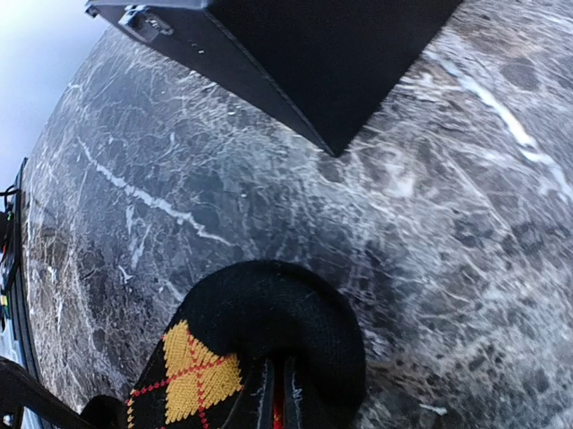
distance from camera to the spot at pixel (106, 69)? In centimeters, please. around 31.7 centimeters
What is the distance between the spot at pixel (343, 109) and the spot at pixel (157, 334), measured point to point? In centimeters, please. around 13.0 centimeters
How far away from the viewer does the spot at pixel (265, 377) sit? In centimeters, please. around 7.8 centimeters
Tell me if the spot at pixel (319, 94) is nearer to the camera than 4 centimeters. no
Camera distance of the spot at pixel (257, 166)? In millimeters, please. around 133 millimeters
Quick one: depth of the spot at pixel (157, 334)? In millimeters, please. around 135 millimeters
